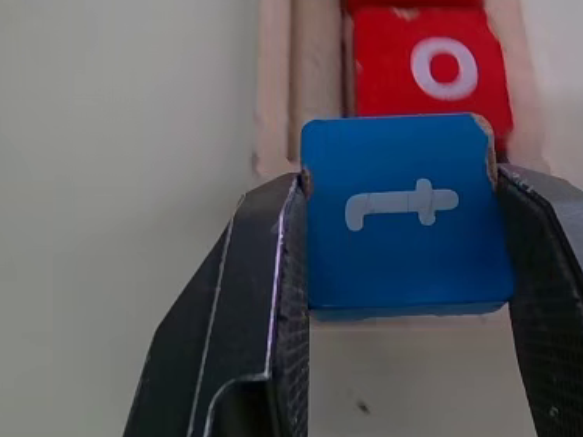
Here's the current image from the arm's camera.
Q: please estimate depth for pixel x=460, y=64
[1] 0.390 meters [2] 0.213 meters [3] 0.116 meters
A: 3
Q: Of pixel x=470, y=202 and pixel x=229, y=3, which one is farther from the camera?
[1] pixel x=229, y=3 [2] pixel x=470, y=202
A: 1
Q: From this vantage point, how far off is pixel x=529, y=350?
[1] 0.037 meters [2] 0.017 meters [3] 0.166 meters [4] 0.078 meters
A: 4
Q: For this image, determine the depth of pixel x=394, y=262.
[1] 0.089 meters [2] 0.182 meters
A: 1
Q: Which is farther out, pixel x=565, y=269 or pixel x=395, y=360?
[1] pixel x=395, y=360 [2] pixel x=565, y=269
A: 1
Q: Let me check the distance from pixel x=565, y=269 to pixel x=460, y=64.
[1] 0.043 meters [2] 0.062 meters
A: 2
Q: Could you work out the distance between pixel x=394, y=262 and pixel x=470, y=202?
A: 0.015 meters.
